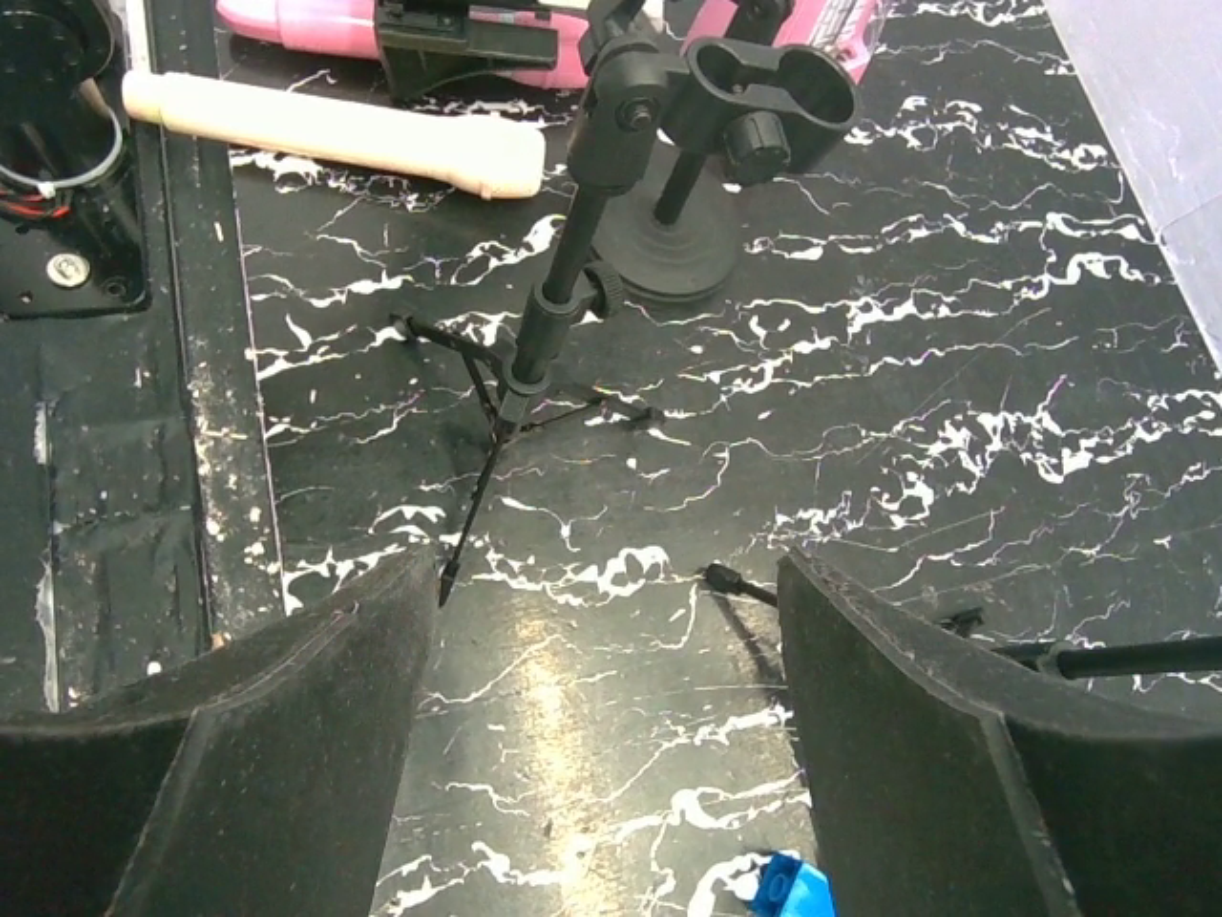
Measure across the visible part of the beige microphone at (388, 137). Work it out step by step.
True span ≈ 23.5 cm
Endpoints: (122, 84), (542, 168)
Span in pixels = sqrt((542 - 122)^2 + (168 - 84)^2) = 428 px
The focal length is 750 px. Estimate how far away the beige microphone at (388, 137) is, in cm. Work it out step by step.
Depth = focal length * true span / span in pixels = 750 * 23.5 / 428 = 41.2 cm
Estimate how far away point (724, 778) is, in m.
0.398
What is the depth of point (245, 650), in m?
0.093
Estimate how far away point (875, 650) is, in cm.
9.3
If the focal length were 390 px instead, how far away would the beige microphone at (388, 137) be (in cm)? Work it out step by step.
Depth = focal length * true span / span in pixels = 390 * 23.5 / 428 = 21.4 cm
